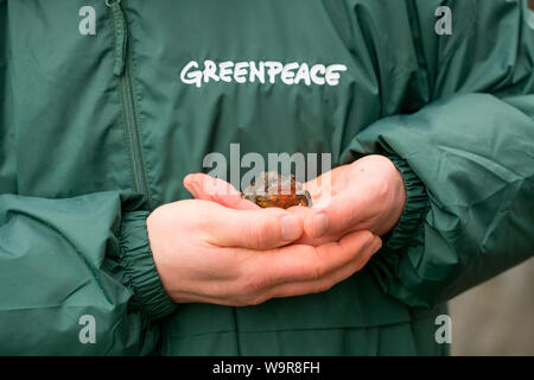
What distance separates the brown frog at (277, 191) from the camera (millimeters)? Around 661 mm.
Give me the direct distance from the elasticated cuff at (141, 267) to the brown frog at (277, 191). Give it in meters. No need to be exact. Around 0.12 m.
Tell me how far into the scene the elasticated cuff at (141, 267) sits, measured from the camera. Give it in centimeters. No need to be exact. Around 64 cm.
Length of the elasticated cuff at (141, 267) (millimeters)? Around 84 mm.
